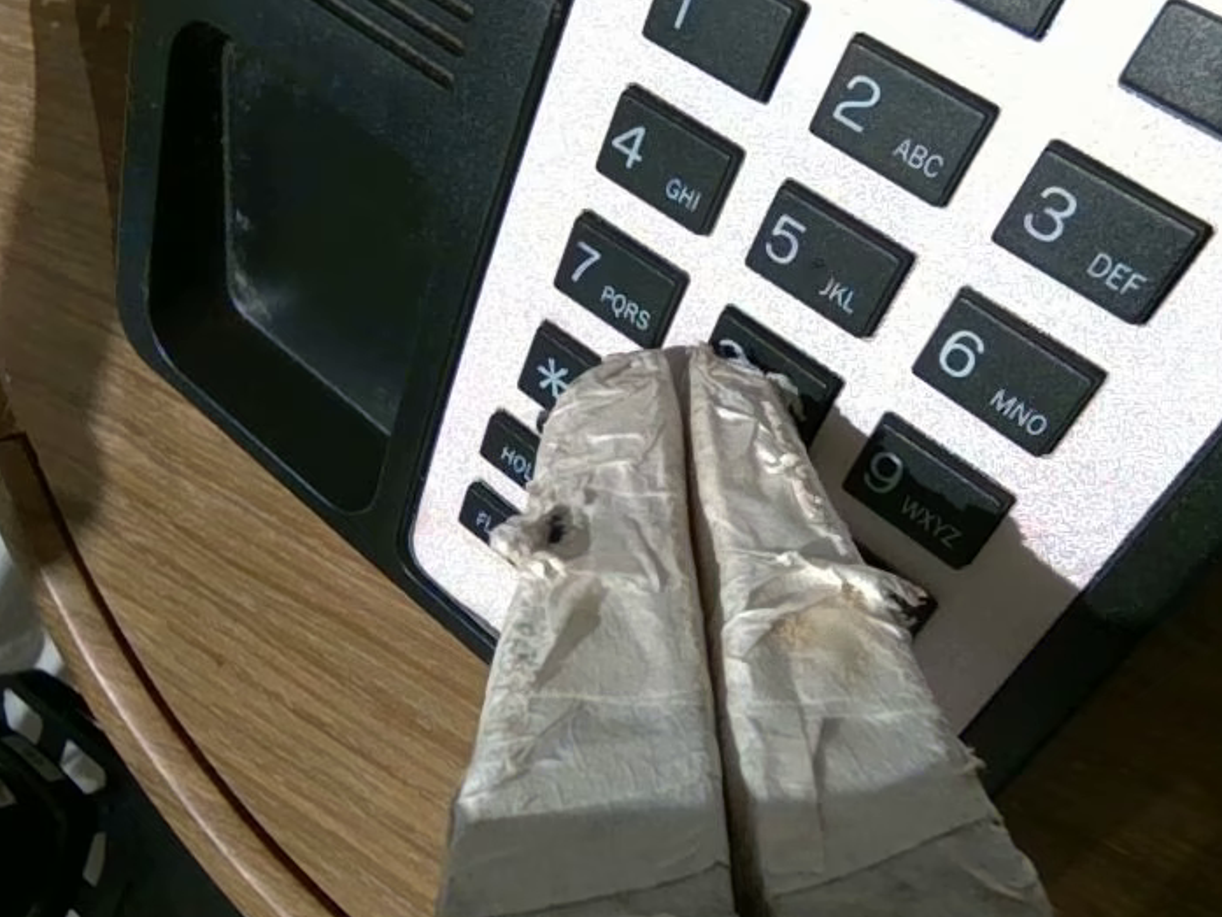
Operator: How far is the keys from where the picture was taken? I need it in inches. Roughly is fine.
Robot: about 4 in
